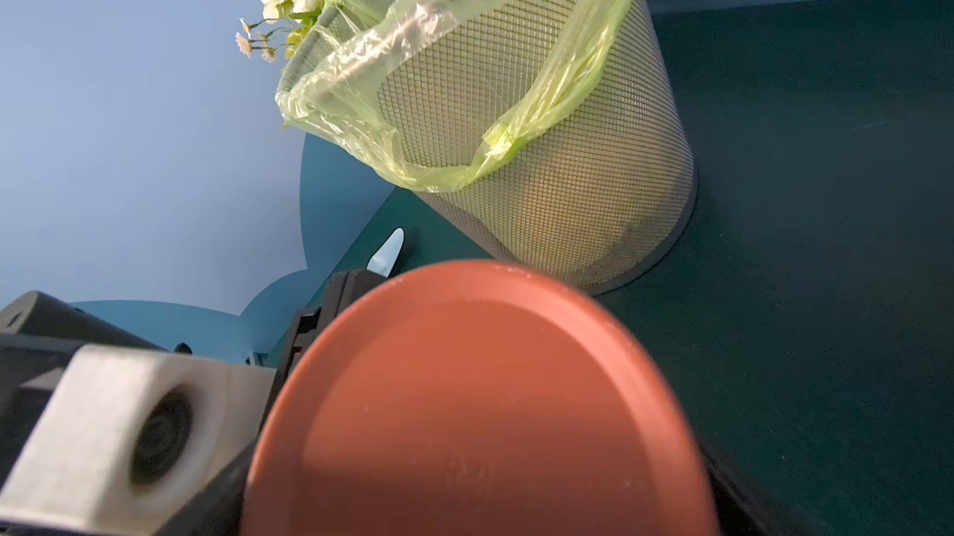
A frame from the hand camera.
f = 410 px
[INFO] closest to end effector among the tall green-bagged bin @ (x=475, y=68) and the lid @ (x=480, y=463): The lid
